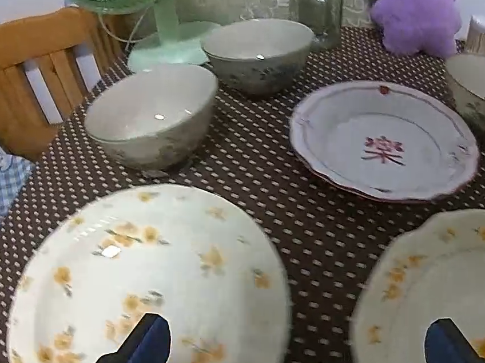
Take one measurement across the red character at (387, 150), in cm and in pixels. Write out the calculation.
Real span ~ 3.9 cm
Edges: (364, 146), (403, 153)
Span in pixels = sqrt((403 - 364)**2 + (153 - 146)**2) = 40 px
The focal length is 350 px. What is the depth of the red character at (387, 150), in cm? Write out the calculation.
Depth = focal length * real span / span in pixels = 350 * 3.9 / 40 = 34.1 cm
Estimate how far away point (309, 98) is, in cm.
34.1
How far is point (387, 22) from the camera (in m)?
0.451
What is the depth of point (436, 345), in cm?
10.1
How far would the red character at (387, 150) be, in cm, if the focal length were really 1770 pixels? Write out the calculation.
Depth = focal length * real span / span in pixels = 1770 * 3.9 / 40 = 172.6 cm
